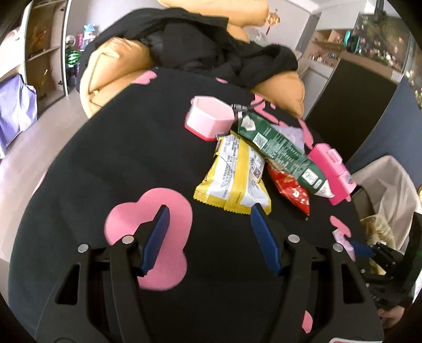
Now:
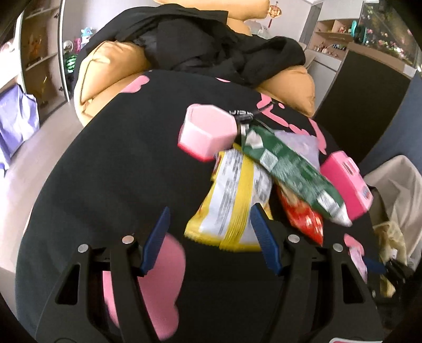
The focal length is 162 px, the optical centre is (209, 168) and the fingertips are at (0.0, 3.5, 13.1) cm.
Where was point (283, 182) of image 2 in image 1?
[272, 158]
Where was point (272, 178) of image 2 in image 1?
[263, 157]
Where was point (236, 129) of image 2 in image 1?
[234, 117]
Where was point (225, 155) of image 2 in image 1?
[225, 138]
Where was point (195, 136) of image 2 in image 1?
[201, 118]
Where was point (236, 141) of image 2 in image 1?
[233, 128]
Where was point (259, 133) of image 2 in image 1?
[252, 118]
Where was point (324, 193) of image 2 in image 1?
[308, 169]
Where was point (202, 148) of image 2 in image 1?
[205, 129]
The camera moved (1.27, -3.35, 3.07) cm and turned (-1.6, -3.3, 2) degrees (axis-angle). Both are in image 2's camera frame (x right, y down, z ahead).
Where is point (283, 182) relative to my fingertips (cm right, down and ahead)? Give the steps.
Same point in image 1: (272, 158)
Lens distortion: small
With the camera's turn undone = (272, 158) rotated by (1.6, 3.3, -2) degrees = (283, 151)
Parallax in y = 151 - 182 = -31 px
Pixels from centre = 151 - 168 = -17 px
Depth = (focal length * move down - pixels from centre * move ahead) / parallax = (162 * (-3.35) - (-17) * 3.07) / (-31) = (-542.7 - (-52.19)) / (-31) = -490.51 / (-31) = 15.8 cm
Right of the camera ≈ 7.9 cm
Down from the camera ≈ 1.5 cm
Offset = (right, down, depth) - fingertips = (7.9, 1.5, 15.8) - (0.0, 3.5, 13.1) = (7.9, -2.0, 2.7) cm
Between the fingers? no
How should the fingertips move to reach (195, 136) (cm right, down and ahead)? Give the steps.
Same point in image 1: (201, 118)
Lens distortion: small
With the camera's turn undone = (201, 118) rotated by (1.6, 3.3, -2) degrees = (208, 113)
Parallax in y = 113 - 136 = -23 px
Pixels from centre = 113 - 168 = -55 px
Depth = (focal length * move down - pixels from centre * move ahead) / parallax = (162 * (-3.35) - (-55) * 3.07) / (-23) = (-542.7 - (-168.85)) / (-23) = -373.85 / (-23) = 16.3 cm
Right of the camera = (x - centre x) * depth / focal length = (195 - 209) * 16.3 / 162 = -1.4 cm
Down from the camera = (y - centre y) * depth / focal length = (136 - 168) * 16.3 / 162 = -3.2 cm
Offset = (right, down, depth) - fingertips = (-1.4, -3.2, 16.3) - (0.0, 3.5, 13.1) = (-1.4, -6.7, 3.2) cm
Between the fingers? no
